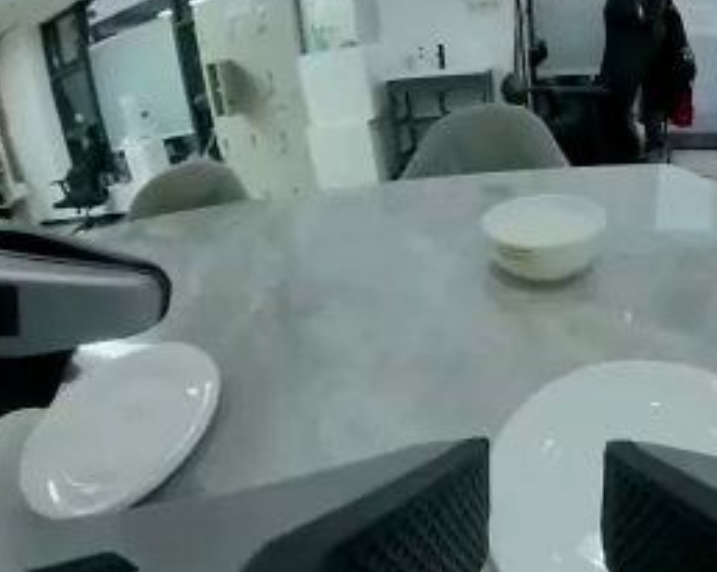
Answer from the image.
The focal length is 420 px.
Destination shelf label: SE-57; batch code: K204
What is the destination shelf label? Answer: SE-57
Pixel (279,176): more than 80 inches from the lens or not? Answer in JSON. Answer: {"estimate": true}
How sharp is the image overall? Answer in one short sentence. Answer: The image is rather soft and blurry, with little fine detail.
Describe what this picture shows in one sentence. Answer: Dark gripper jaws are over a pale, glossy table with white plates and a light-coloured bowl, with chairs and an office-like room behind.
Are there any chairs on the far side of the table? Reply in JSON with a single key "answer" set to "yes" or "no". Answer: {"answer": "yes"}
